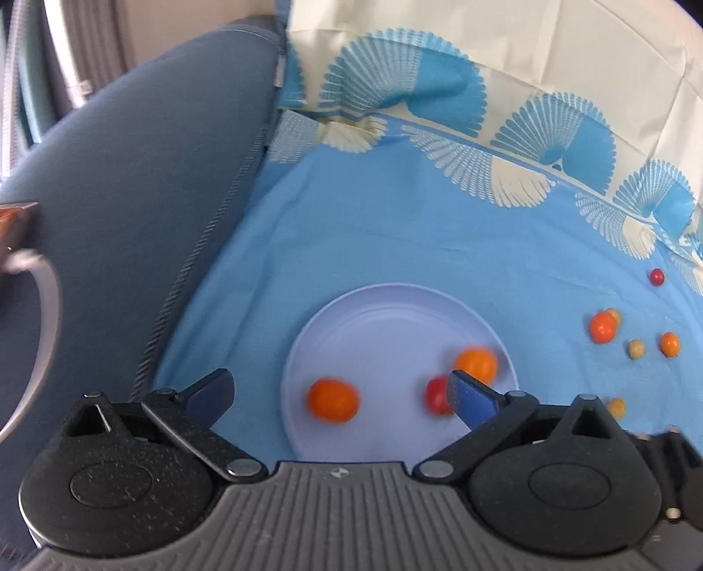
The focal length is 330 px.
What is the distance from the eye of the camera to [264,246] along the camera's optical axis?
31.3cm

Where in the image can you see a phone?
(13, 220)

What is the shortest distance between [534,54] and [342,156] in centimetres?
34.5

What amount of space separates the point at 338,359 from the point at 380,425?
0.062 metres

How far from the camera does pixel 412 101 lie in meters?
0.419

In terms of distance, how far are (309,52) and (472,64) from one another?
0.233m

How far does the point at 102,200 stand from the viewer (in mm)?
165

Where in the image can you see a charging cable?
(46, 316)

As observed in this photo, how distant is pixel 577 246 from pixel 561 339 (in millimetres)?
173

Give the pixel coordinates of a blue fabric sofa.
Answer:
(132, 185)

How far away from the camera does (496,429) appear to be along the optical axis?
0.239ft

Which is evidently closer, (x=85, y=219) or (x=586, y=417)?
(x=586, y=417)

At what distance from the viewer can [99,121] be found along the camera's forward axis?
0.183m

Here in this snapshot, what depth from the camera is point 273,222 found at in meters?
0.327

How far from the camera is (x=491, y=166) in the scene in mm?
433

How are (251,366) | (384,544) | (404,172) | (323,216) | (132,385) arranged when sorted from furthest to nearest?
(404,172)
(323,216)
(251,366)
(132,385)
(384,544)

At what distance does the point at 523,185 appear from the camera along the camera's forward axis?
0.429 m

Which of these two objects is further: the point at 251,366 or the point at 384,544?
the point at 251,366

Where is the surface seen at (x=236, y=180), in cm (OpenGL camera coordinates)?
(-11.6, 12.3, -32.9)

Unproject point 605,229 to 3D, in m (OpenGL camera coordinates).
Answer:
(0.446, 0.109, -0.413)
